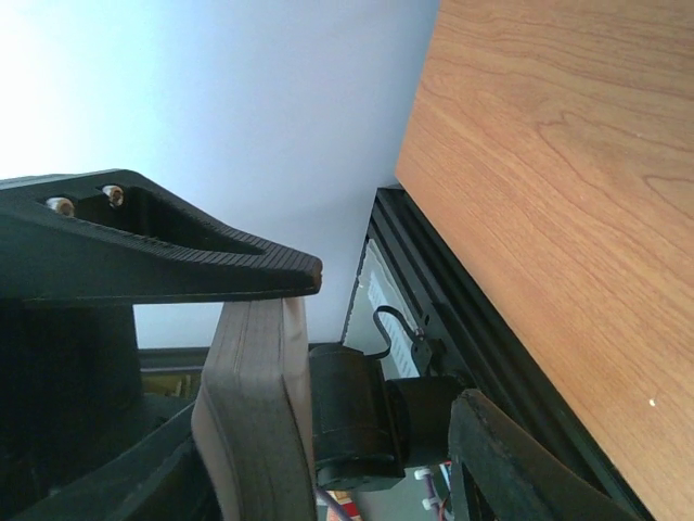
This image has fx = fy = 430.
The surface at 441,61 has a depth from the camera of 38cm.
The distance of the surface at 257,71 from the surface at 390,147 is about 17cm.
Taking depth into account, the surface at 441,61 and the surface at 55,329 are 37cm apart.
The camera sees the surface at 291,37 at a depth of 42cm.
The image puts the surface at 73,142 at a depth of 44cm.
